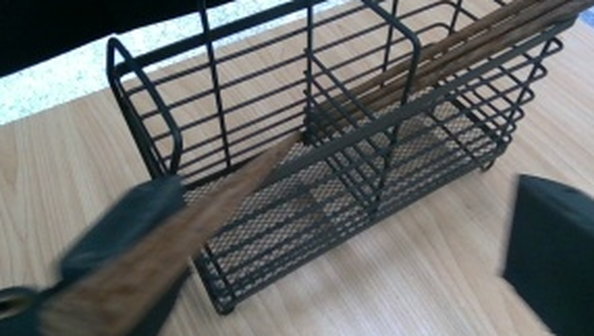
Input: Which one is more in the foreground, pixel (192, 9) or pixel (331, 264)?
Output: Pixel (331, 264)
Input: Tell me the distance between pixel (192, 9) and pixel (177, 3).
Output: 0.049 meters
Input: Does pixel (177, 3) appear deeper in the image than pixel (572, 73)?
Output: Yep
